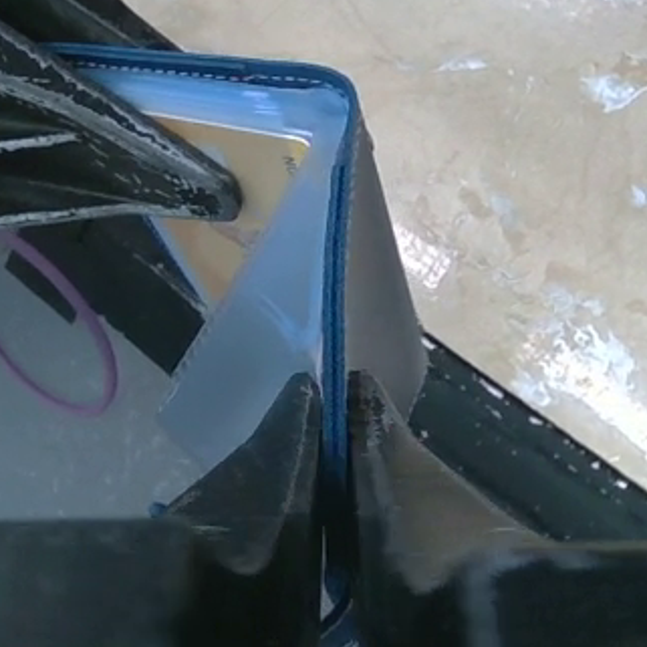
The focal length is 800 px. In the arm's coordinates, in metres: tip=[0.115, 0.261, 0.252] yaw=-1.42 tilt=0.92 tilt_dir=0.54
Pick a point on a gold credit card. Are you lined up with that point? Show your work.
Gold credit card: at (263, 162)
Spot straight below the gripper: (577, 309)
Gap right in the picture ≈ -0.021 m
Gap up in the picture ≈ 0.045 m
Picture right, in the arm's axes = (cos(yaw), sin(yaw)) = (cos(-1.42), sin(-1.42)) = (0.150, -0.989)
Picture up, in the arm's axes = (-sin(yaw), cos(yaw)) = (0.989, 0.150)
Move = gap right × picture right + gap up × picture up = -0.021 × (0.150, -0.989) + 0.045 × (0.989, 0.150) = (0.041, 0.028) m
New position = tip + move = (0.115, 0.261) + (0.041, 0.028) = (0.156, 0.289) m
Distance to move = √(0.041² + 0.028²) = 0.050 m
Lined up (within 0.02 m)? 0.050 ≥ 0.02, so no
